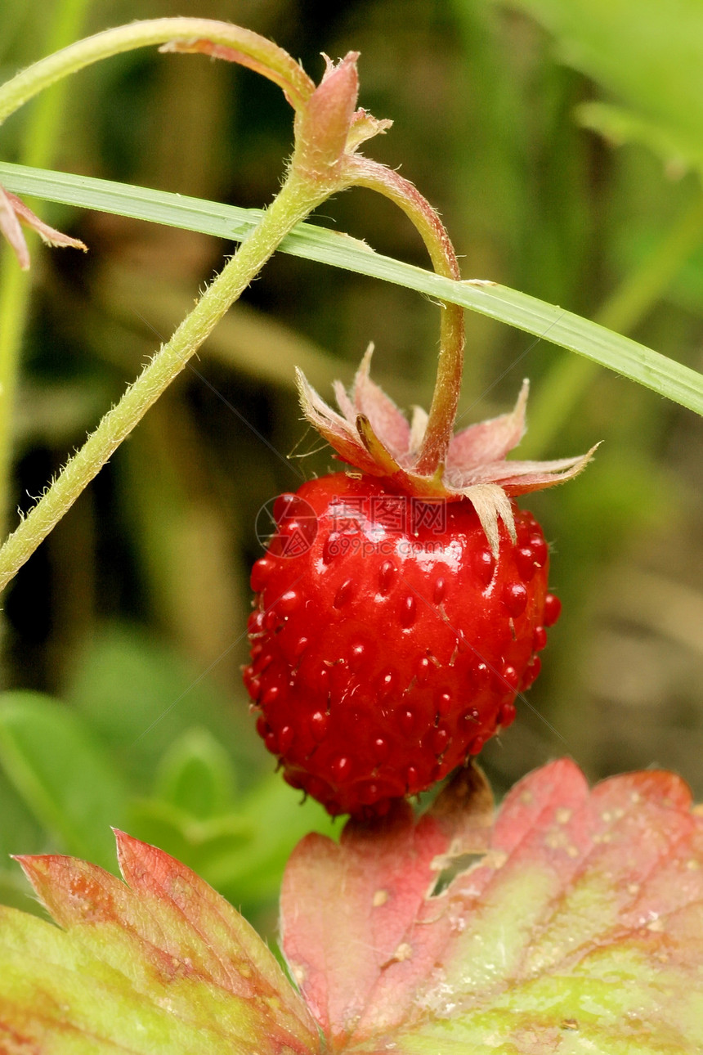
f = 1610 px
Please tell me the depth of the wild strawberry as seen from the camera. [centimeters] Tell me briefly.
6.7 cm from the camera.
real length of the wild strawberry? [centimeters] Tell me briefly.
Approximately 2.0 cm.
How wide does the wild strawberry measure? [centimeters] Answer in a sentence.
I'd put it at 1.3 cm.
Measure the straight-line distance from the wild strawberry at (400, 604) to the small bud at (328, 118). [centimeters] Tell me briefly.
~2.0 cm
